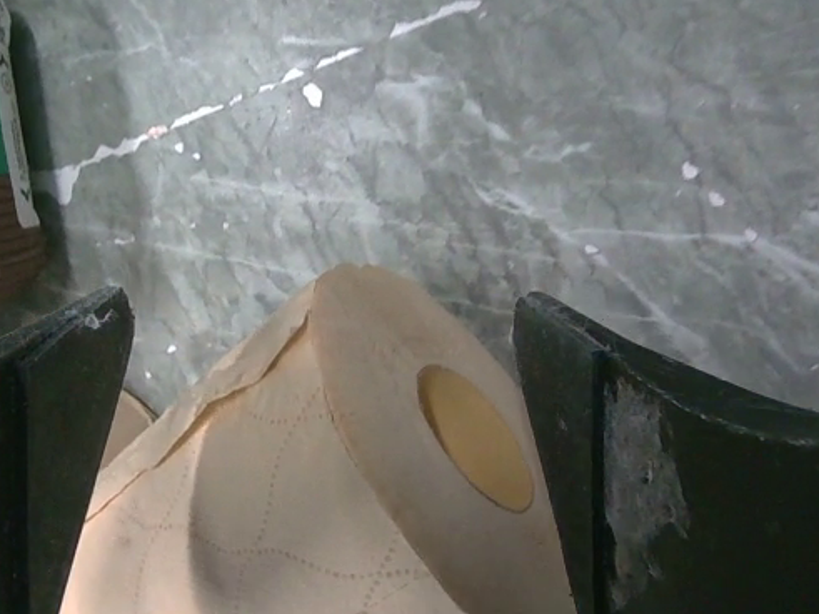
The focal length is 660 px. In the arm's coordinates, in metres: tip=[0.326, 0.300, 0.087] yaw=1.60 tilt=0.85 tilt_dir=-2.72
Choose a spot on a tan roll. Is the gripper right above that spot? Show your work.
Tan roll: at (344, 478)
Where the gripper would land: (430, 250)
Error right in the picture ≈ 0.013 m (measured parallel to the ground, though from here the point appears left of the landing spot)
Error up in the picture ≈ -0.030 m
Picture right, in the arm's axes = (cos(yaw), sin(yaw)) = (cos(1.60), sin(1.60)) = (-0.029, 1.000)
Picture up, in the arm's axes = (-sin(yaw), cos(yaw)) = (-1.000, -0.029)
Move = error right × picture right + error up × picture up = 0.013 × (-0.029, 1.000) + (-0.030) × (-1.000, -0.029) = (0.030, 0.014) m
Target = tip + move = (0.326, 0.300) + (0.030, 0.014) = (0.356, 0.314) m
Distance to move = √(0.030² + 0.014²) = 0.033 m
Lined up (within 0.02 m)? 0.033 ≥ 0.02, so no
